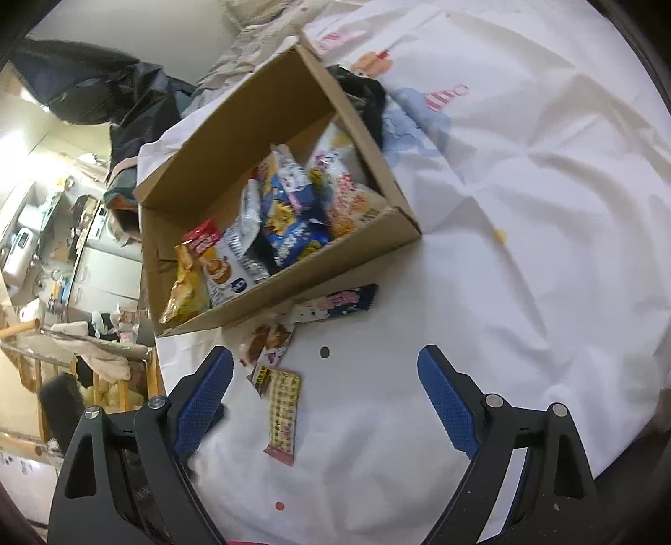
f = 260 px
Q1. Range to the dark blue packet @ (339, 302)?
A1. The depth is 21.3cm.

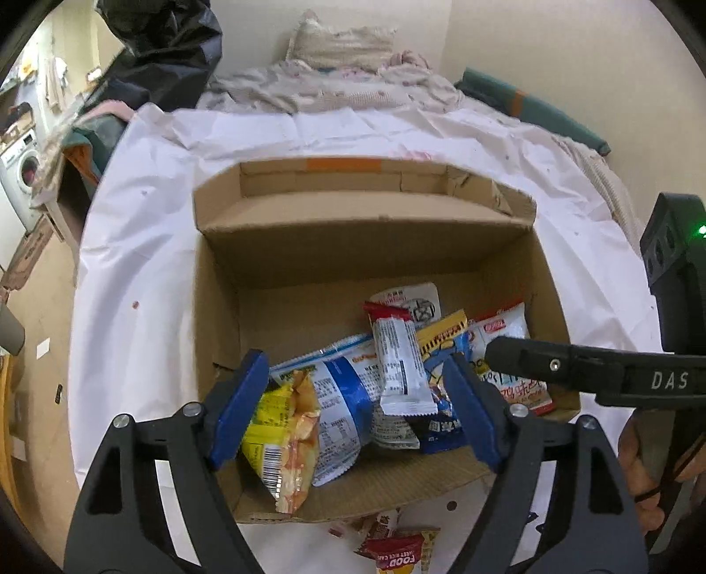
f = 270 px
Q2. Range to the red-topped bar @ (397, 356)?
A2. The depth is 20.0cm.

